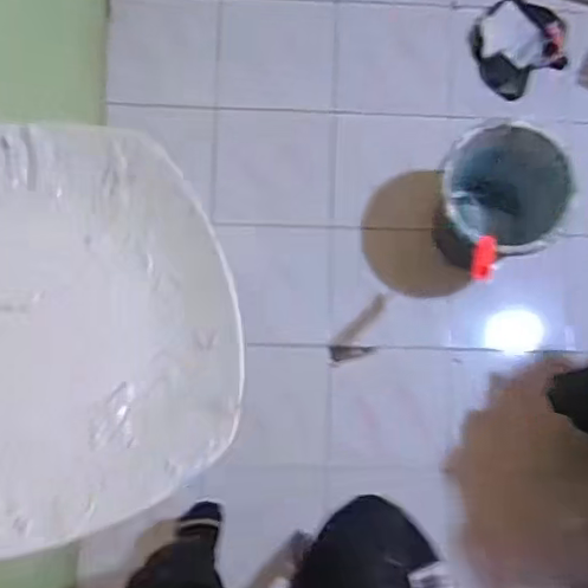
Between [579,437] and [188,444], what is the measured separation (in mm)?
1429

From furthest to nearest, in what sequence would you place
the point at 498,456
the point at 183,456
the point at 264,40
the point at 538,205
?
the point at 264,40 → the point at 498,456 → the point at 538,205 → the point at 183,456

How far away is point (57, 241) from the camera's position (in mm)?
399

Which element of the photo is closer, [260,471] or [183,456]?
[183,456]

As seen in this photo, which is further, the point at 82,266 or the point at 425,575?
the point at 425,575

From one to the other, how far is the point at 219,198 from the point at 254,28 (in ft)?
1.439

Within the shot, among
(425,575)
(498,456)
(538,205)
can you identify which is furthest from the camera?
(498,456)

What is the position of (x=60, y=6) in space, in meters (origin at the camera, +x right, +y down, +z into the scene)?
(-0.443, -0.542, 1.378)

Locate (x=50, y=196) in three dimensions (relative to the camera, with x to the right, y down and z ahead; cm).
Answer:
(-14.0, -5.4, 40.5)

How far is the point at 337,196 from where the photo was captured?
1705 millimetres

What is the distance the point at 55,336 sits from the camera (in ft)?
1.244

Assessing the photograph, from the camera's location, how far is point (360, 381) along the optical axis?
161.3 cm

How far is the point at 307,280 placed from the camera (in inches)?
66.34

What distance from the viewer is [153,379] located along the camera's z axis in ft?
1.220

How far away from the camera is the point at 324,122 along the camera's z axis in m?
1.687

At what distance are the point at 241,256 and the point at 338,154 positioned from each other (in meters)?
0.348

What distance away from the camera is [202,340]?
1.241 ft

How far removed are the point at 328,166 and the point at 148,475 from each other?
1.431m

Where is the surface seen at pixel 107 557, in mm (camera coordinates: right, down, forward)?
(-428, 607, 1507)

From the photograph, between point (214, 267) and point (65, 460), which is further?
point (214, 267)

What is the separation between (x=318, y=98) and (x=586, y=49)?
0.675 meters

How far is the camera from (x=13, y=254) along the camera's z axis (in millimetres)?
392

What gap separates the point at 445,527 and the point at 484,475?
0.532 feet
